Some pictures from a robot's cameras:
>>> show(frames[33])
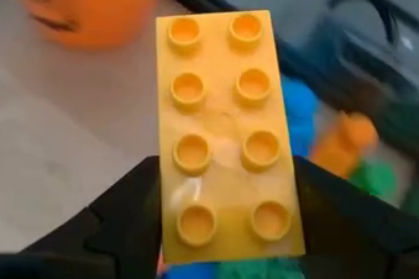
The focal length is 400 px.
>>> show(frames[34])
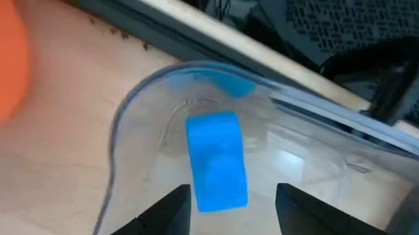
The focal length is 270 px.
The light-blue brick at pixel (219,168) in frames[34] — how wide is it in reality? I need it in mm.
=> Around 28 mm.
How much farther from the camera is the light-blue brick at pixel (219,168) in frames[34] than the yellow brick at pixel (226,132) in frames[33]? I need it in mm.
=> 41 mm.
